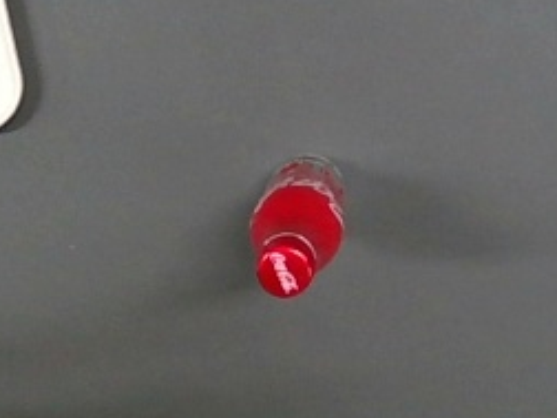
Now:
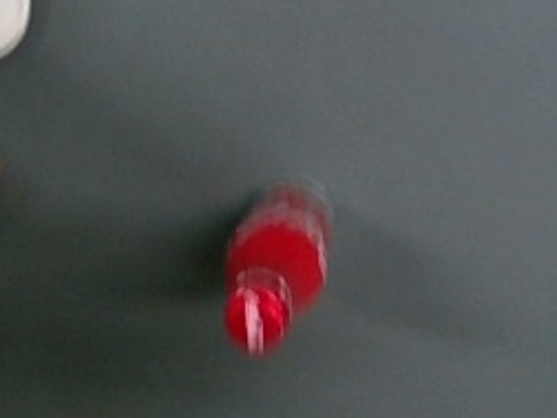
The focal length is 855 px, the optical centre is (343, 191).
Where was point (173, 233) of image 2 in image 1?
[204, 232]
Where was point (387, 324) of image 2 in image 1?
[418, 258]
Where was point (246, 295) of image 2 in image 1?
[273, 258]
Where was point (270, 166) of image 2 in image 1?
[272, 148]
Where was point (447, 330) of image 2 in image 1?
[474, 249]
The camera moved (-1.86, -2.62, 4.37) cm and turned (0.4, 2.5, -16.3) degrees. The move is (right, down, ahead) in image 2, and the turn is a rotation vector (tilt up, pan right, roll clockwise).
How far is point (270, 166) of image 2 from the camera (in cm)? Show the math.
Match in image 1: (272, 148)
Lens distortion: small
Corrected for the turn = (272, 148) rotated by (-0.4, -2.5, 16.3) degrees = (249, 130)
Disparity in y = 130 - 166 = -36 px
Pixels from centre = 130 - 191 = -61 px
Depth = (focal length * move down - pixels from centre * move ahead) / disparity = (855 * (-2.62) - (-61) * 4.37) / (-36) = (-2240.1 - (-266.57)) / (-36) = -1973.53 / (-36) = 54.8 cm
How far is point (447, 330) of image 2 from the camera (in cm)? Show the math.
Match in image 1: (474, 249)
Lens distortion: small
Corrected for the turn = (474, 249) rotated by (-0.4, -2.5, 16.3) degrees = (414, 284)
Disparity in y = 284 - 330 = -46 px
Pixels from centre = 284 - 191 = 93 px
Depth = (focal length * move down - pixels from centre * move ahead) / disparity = (855 * (-2.62) - 93 * 4.37) / (-46) = (-2240.1 - 406.41) / (-46) = -2646.51 / (-46) = 57.5 cm
